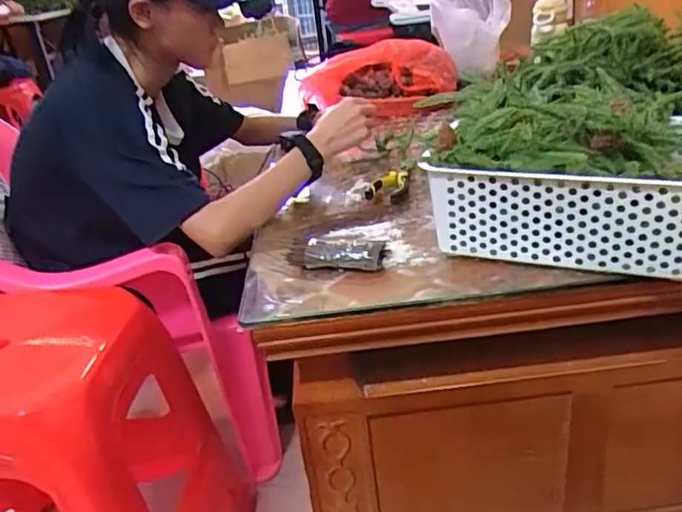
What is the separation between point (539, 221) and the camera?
25.02 inches

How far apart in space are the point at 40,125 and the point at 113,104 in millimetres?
132

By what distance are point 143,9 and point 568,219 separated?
2.142ft

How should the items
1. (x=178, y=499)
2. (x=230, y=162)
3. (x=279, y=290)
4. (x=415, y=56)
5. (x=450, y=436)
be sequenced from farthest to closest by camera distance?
1. (x=230, y=162)
2. (x=415, y=56)
3. (x=178, y=499)
4. (x=450, y=436)
5. (x=279, y=290)

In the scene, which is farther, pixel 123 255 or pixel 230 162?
pixel 230 162

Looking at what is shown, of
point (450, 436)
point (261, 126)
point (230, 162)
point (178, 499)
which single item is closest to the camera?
point (450, 436)

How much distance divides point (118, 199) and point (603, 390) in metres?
0.715

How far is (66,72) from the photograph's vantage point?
0.907 m

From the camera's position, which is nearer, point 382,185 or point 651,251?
point 651,251

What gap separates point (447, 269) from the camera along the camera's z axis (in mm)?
698

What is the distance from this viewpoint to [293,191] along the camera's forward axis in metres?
0.925

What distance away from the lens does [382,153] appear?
3.486 feet

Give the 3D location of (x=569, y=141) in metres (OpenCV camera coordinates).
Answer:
(0.261, -0.131, 0.677)

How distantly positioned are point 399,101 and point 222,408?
2.482ft

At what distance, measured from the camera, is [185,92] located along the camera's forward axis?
3.818 feet

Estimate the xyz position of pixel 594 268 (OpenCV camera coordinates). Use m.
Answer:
(0.272, 0.013, 0.638)

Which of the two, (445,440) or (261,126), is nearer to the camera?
(445,440)

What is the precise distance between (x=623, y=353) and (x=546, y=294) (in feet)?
0.595

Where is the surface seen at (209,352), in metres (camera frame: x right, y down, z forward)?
(-0.230, 0.168, 1.038)

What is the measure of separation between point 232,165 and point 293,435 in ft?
3.970

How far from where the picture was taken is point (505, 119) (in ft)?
2.143

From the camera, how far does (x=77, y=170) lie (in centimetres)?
89.3

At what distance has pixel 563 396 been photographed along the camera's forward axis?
0.740 metres
